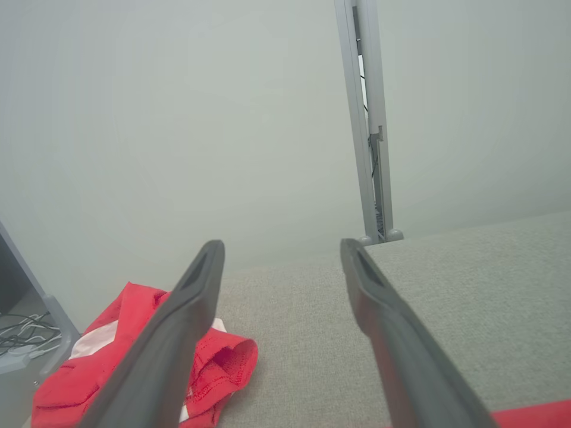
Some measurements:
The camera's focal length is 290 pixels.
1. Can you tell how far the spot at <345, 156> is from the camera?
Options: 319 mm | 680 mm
680 mm
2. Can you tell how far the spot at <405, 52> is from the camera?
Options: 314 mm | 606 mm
606 mm
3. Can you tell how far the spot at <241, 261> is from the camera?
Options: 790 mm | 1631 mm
790 mm
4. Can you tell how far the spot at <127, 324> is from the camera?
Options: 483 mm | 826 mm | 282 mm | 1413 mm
282 mm
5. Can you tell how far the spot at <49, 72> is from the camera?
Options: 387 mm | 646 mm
646 mm
